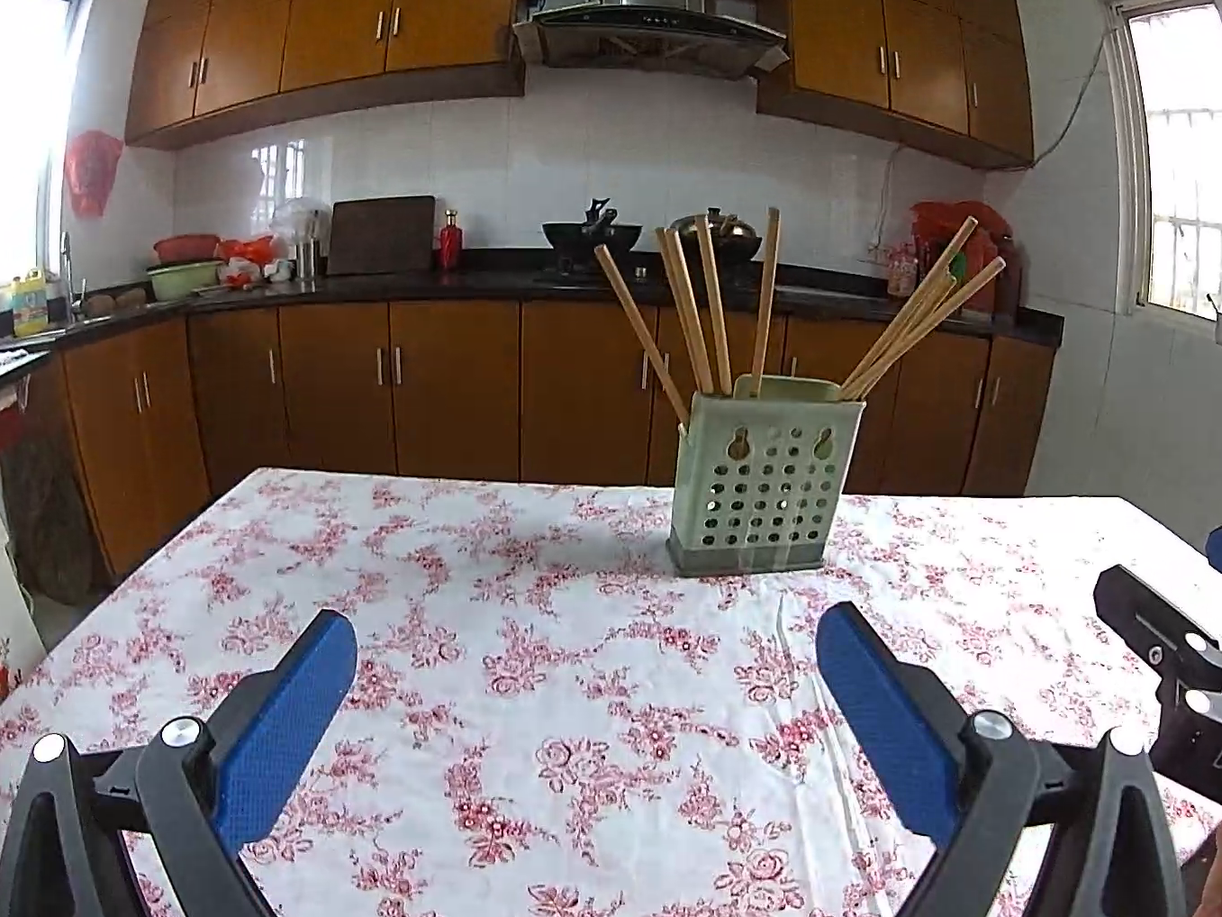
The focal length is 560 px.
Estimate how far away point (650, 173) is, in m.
1.87
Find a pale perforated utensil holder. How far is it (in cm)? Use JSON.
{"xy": [761, 470], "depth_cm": 38.7}
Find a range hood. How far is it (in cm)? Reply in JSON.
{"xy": [651, 22], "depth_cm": 130.2}
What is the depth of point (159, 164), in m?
1.65
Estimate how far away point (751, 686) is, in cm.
29.8
